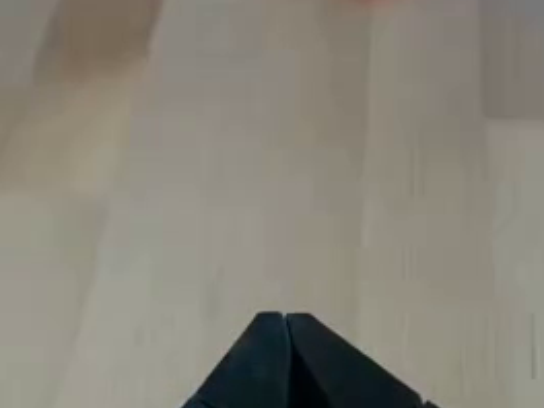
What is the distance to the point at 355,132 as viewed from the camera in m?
0.270

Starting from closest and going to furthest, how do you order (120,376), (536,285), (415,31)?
(120,376)
(536,285)
(415,31)

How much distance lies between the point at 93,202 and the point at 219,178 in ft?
0.159

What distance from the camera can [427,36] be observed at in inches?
11.81

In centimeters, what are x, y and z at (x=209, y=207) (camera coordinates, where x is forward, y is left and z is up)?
(24.8, 2.4, -0.1)

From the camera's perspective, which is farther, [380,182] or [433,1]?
[433,1]

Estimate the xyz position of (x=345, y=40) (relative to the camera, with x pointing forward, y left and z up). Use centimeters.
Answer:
(29.6, -3.1, 7.0)

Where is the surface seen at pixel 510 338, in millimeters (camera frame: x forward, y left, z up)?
(229, -78, -45)

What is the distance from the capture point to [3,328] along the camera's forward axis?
0.218m

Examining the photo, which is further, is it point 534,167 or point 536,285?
point 534,167

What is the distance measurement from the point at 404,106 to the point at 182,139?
91 mm

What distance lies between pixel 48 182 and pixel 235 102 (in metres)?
0.082

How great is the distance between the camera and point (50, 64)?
0.919 feet

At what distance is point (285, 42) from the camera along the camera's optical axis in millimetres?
294

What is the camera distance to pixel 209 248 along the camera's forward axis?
0.239 m

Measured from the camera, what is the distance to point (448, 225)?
251 mm

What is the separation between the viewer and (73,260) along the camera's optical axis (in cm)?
23.3

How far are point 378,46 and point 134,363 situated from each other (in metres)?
0.170

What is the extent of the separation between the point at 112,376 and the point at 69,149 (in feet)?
0.309

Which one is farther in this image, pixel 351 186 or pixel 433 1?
pixel 433 1

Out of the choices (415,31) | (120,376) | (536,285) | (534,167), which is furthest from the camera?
(415,31)

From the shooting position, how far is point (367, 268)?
0.240 m

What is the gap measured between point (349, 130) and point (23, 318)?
14.3cm
